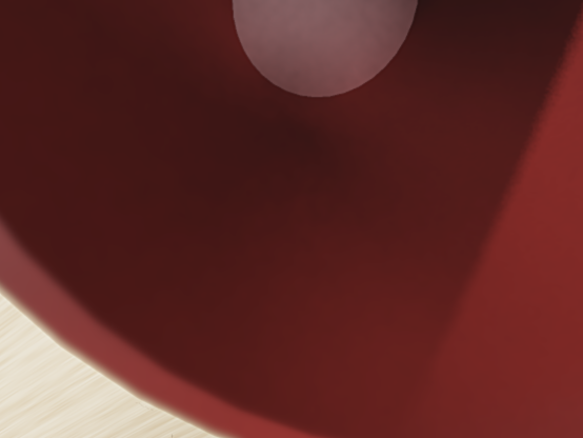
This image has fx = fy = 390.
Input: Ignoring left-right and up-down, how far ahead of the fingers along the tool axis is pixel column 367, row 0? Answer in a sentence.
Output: Projected onto the approach axis, the distance from the fingertips to pixel column 367, row 0 comes to 0.6 in.
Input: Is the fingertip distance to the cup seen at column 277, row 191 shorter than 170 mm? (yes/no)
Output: Yes.
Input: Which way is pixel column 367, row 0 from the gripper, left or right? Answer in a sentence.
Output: With respect to the fingers, pixel column 367, row 0 is located on the right.
